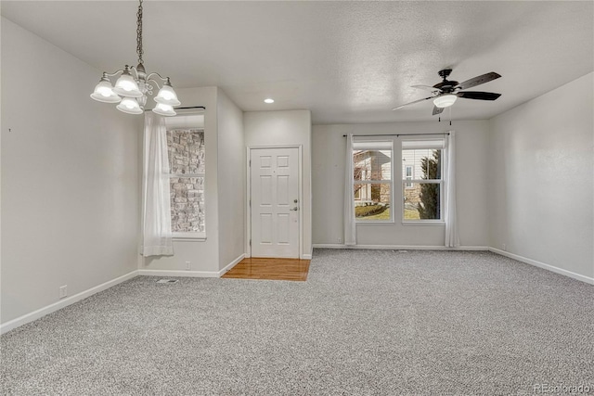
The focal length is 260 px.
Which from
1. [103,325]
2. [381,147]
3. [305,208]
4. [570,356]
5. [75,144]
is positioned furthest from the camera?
[381,147]

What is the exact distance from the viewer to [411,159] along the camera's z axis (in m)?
5.91

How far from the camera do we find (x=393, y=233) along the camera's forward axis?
5.88m

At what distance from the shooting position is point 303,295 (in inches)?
124

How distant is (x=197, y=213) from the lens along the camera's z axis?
159 inches

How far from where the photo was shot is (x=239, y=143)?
487cm

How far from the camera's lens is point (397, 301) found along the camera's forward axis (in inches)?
117

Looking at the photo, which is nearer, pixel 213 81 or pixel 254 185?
pixel 213 81

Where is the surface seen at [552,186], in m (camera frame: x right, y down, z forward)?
(3.96, -0.17, 4.10)

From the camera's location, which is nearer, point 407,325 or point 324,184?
point 407,325

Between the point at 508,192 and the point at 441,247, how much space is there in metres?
1.62

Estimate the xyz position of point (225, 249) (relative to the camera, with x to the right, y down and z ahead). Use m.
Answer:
(-1.12, 0.79, 4.12)

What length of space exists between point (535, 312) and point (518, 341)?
0.83m

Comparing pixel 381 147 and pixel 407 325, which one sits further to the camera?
pixel 381 147

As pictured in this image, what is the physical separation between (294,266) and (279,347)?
2375 mm

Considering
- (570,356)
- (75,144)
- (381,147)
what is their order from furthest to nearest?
(381,147), (75,144), (570,356)

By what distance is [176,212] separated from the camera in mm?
4062

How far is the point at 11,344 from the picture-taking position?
2.11 m

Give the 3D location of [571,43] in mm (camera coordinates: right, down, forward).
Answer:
(2885, -1631, 2783)

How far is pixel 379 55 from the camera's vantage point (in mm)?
2996

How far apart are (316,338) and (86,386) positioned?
1.57 m

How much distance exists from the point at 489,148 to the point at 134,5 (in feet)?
21.0

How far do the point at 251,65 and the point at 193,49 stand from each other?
668mm
